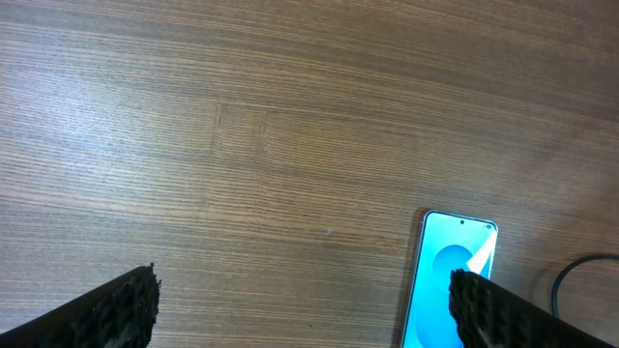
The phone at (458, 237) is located 22.4 centimetres from the end effector's fingertips.
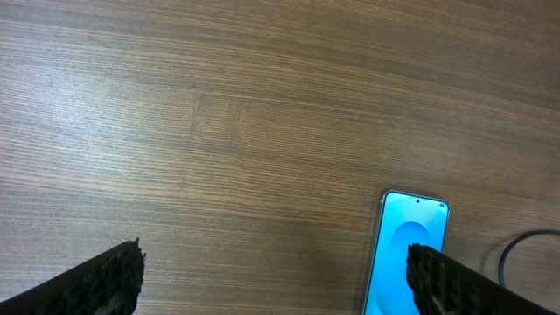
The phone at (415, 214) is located 22.4 centimetres from the end effector's fingertips.
